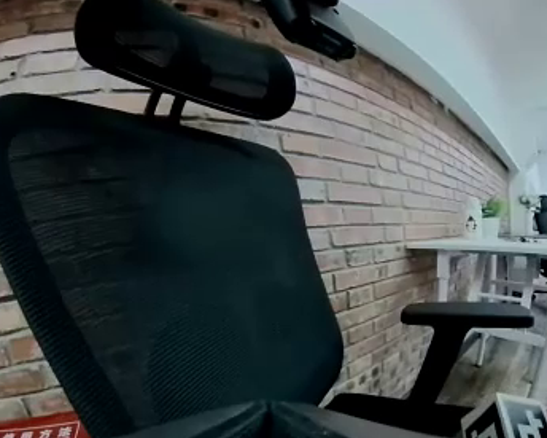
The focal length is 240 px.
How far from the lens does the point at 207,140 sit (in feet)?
1.427

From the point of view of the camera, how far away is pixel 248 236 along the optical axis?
1.315ft

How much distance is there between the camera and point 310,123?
69.2 cm

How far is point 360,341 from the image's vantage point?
70.8 centimetres

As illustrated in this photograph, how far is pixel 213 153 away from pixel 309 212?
12.35 inches

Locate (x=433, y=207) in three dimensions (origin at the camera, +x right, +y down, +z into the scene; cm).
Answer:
(76.4, -8.7, 106.2)

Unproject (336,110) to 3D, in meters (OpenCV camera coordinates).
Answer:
(0.196, -0.348, 0.758)

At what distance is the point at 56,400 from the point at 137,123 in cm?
51.6

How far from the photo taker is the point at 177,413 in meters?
0.180

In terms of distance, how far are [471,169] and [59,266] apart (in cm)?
212.9

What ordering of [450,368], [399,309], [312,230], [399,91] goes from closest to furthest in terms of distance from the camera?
[450,368] < [312,230] < [399,309] < [399,91]

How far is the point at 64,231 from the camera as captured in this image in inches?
7.70

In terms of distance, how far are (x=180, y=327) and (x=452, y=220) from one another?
1464 mm

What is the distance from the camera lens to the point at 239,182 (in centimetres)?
44.0

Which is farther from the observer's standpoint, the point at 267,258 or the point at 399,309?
the point at 399,309

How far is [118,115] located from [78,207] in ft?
0.527

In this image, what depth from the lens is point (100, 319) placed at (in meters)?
0.183

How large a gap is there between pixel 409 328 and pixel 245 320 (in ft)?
2.962

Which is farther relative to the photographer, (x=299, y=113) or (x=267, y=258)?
(x=299, y=113)

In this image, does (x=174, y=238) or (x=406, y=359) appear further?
(x=406, y=359)

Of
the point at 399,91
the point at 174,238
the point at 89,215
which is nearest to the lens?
the point at 89,215

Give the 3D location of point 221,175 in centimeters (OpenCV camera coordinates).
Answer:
(-8.7, -7.5, 41.4)

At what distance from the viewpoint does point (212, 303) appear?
29.0 centimetres
